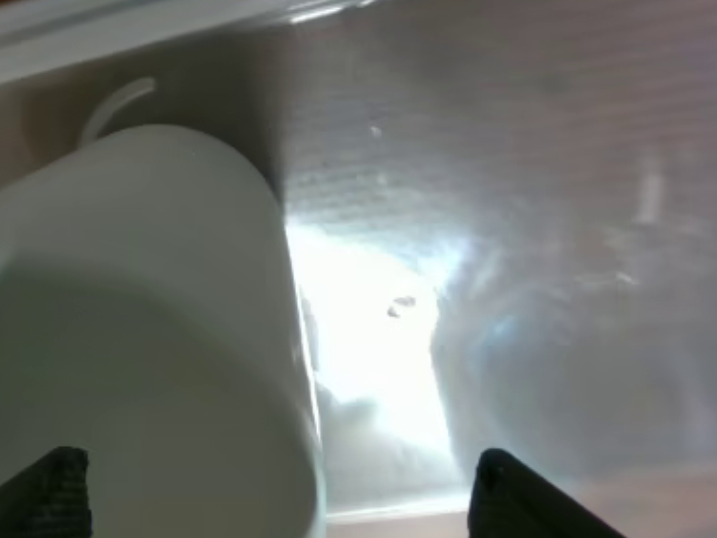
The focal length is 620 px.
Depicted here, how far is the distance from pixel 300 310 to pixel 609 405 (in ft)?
0.322

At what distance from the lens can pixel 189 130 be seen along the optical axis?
14.8cm

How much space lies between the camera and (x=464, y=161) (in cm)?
15.7

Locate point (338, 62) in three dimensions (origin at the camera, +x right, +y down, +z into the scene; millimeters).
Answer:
(-5, -48, 143)

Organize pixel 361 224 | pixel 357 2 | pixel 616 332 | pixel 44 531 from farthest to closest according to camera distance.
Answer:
1. pixel 616 332
2. pixel 361 224
3. pixel 357 2
4. pixel 44 531

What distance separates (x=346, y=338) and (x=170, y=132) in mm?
75

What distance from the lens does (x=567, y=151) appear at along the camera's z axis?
0.158 m

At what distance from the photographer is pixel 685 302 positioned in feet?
0.595

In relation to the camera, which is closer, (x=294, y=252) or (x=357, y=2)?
(x=357, y=2)

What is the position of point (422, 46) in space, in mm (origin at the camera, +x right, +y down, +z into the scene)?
(14, -51, 144)

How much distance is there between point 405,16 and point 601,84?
0.160 ft

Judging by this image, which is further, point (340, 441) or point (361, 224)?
point (340, 441)

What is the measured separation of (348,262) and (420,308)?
25mm

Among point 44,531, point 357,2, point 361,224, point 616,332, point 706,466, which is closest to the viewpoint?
point 44,531

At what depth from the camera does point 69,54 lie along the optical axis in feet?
0.450

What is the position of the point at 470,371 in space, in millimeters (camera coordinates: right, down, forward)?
(32, 30, 188)

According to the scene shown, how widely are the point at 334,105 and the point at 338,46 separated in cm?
1.4

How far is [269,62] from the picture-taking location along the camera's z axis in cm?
14.2

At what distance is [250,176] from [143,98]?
0.032 meters

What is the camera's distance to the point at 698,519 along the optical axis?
0.223m

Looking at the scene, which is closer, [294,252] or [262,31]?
[262,31]

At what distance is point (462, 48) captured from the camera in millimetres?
145

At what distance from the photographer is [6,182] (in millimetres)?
151
